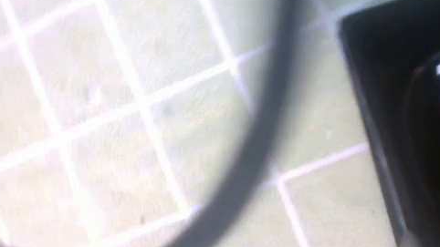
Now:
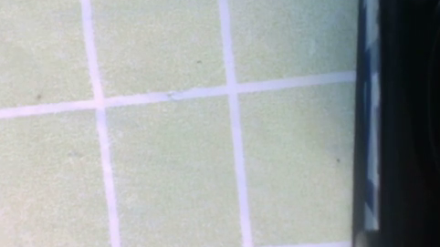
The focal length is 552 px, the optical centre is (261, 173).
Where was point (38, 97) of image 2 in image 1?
[142, 220]
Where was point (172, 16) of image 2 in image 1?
[221, 139]
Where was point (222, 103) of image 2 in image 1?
[274, 191]
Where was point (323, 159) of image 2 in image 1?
[361, 213]
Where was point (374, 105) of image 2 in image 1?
[387, 165]
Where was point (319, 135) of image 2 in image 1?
[352, 196]
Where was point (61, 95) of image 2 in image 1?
[158, 215]
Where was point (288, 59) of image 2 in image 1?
[314, 147]
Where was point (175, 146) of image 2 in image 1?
[248, 231]
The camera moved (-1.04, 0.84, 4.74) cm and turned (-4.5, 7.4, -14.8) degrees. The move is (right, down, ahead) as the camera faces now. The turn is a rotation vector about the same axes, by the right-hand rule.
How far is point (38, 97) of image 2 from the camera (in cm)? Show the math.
In image 1: (142, 220)
Lens distortion: small
With the camera's turn undone = (142, 220) rotated by (4.5, -7.4, 14.8) degrees = (63, 135)
Disparity in y = 135 - 97 = 38 px
Pixels from centre = 135 - 173 = -38 px
Depth = (focal length * move down - pixels from centre * move ahead) / disparity = (552 * 0.84 - (-38) * 4.74) / 38 = (463.68 - (-180.12)) / 38 = 643.8 / 38 = 16.9 cm
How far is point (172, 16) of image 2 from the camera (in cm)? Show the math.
In image 1: (221, 139)
Lens distortion: small
With the camera's turn undone = (221, 139) rotated by (4.5, -7.4, 14.8) degrees = (164, 76)
Disparity in y = 76 - 16 = 60 px
Pixels from centre = 76 - 173 = -97 px
Depth = (focal length * move down - pixels from centre * move ahead) / disparity = (552 * 0.84 - (-97) * 4.74) / 60 = (463.68 - (-459.78)) / 60 = 923.46 / 60 = 15.4 cm
